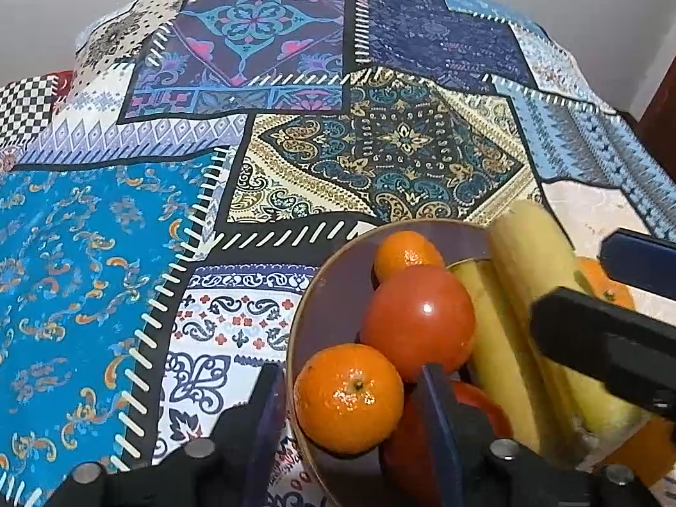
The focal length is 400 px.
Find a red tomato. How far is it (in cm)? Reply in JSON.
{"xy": [419, 318], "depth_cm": 14.1}
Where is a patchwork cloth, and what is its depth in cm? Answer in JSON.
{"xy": [120, 246], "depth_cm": 21.0}
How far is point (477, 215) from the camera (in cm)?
24.4
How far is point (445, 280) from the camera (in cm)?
15.2
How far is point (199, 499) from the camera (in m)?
0.063
